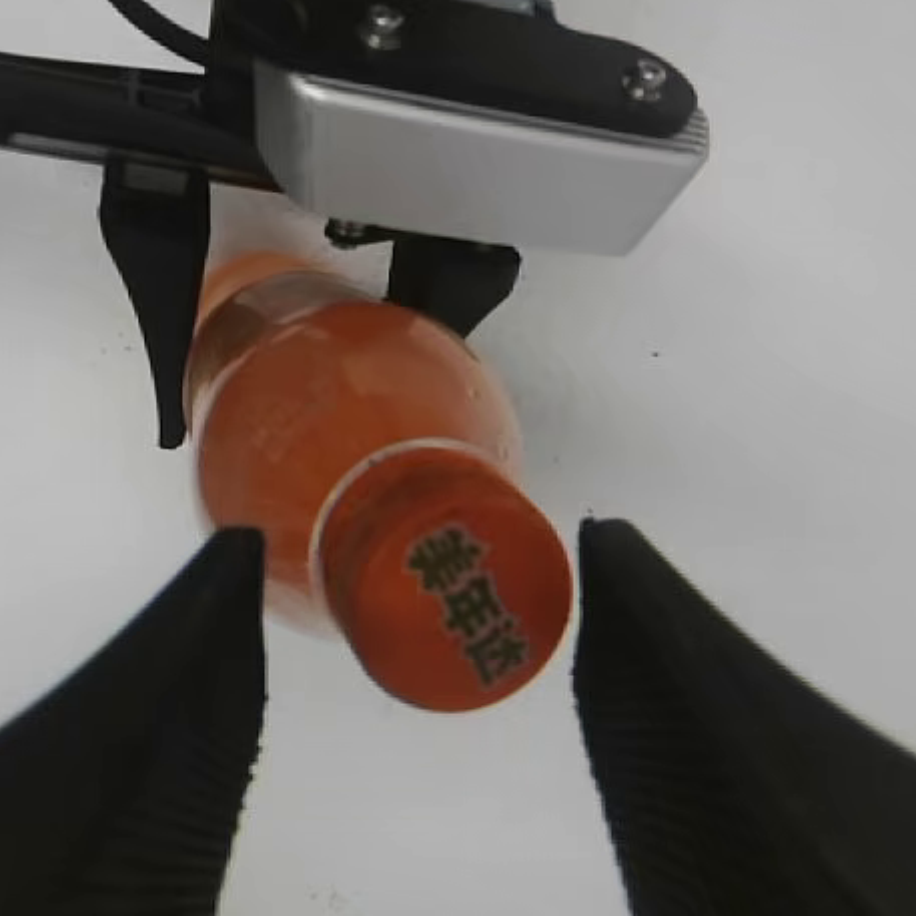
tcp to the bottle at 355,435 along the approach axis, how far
Something like 2.2 cm.

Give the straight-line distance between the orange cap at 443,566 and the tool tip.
1.0 cm in a straight line.

